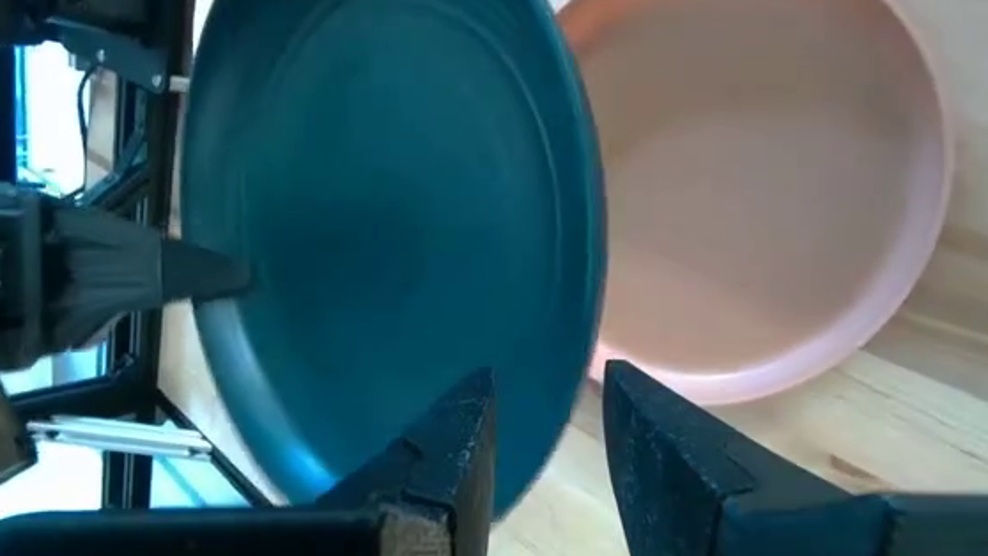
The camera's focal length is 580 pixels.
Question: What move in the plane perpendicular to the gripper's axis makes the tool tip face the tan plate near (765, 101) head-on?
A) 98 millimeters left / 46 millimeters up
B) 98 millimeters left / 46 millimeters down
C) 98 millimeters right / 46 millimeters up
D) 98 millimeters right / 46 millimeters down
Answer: C

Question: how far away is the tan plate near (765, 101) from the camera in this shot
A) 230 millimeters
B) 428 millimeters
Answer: A

